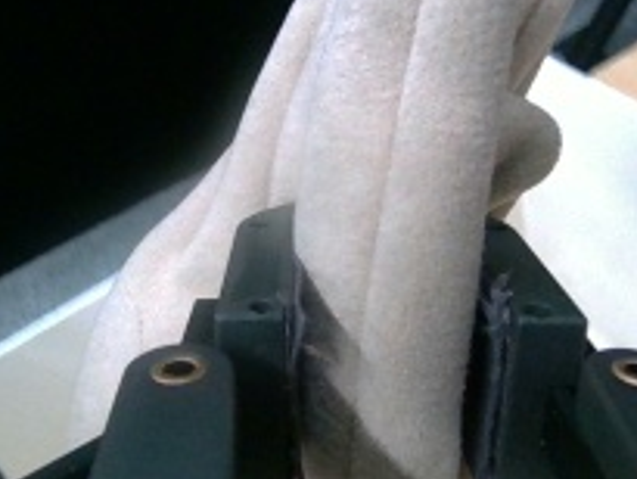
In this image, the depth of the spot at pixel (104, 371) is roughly 15cm.
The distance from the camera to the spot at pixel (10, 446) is 27cm.
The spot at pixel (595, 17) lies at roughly 128cm from the camera.
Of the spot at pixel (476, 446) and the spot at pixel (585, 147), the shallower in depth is the spot at pixel (476, 446).
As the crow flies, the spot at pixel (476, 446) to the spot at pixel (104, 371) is 10cm.
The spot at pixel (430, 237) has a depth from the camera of 8cm.
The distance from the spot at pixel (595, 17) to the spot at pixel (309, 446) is 137cm.
